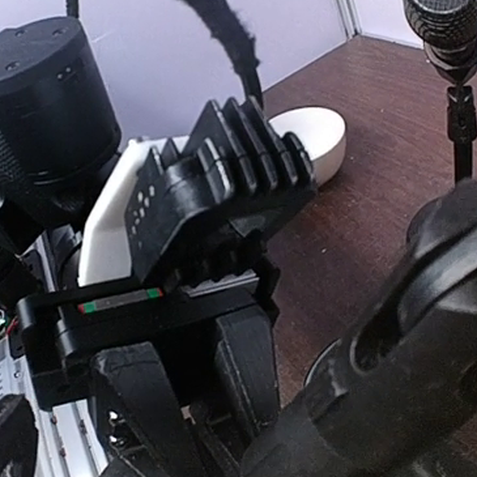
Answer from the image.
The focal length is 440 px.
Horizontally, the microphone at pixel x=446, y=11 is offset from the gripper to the right.
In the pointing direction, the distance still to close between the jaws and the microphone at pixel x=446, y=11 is 0.11 m.
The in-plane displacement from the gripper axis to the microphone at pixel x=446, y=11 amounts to 0.11 m right and 0.09 m up.
